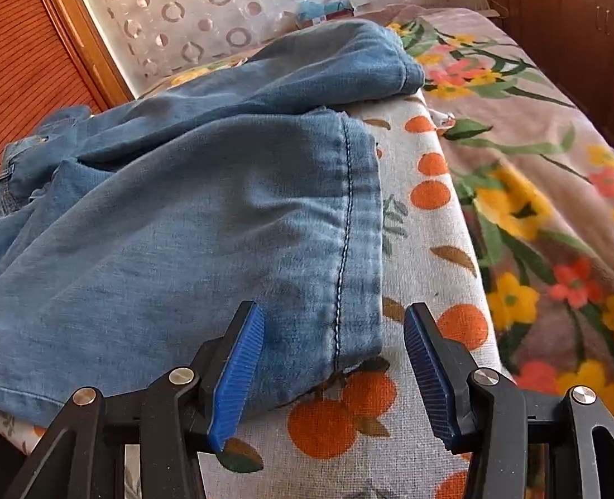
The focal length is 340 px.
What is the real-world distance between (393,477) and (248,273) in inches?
3.81

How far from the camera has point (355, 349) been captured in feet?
0.397

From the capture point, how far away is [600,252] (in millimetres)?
328

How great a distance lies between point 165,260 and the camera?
15.6 cm

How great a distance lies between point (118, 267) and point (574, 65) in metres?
1.599

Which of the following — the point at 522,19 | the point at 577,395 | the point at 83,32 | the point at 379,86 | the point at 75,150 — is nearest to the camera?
the point at 577,395

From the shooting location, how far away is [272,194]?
0.164 metres

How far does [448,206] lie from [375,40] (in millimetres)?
152

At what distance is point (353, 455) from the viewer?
107 millimetres

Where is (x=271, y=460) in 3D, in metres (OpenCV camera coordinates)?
(-0.015, 0.080, 0.112)

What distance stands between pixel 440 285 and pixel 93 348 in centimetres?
15.9

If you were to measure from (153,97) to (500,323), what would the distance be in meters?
0.450

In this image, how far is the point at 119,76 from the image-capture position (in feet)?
6.243

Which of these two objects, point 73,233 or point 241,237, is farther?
point 73,233

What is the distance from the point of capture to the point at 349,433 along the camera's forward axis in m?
0.112

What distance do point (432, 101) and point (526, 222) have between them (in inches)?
14.83

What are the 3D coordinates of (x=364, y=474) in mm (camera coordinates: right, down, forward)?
(18, 79, 101)

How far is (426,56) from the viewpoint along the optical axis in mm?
802

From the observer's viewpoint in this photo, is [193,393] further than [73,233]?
No

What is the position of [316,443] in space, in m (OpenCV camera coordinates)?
(0.002, 0.071, 0.113)

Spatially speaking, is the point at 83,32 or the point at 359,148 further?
the point at 83,32

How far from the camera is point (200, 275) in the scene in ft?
0.485

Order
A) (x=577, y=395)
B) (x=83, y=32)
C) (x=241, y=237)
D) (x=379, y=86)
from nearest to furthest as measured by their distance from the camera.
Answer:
(x=577, y=395)
(x=241, y=237)
(x=379, y=86)
(x=83, y=32)
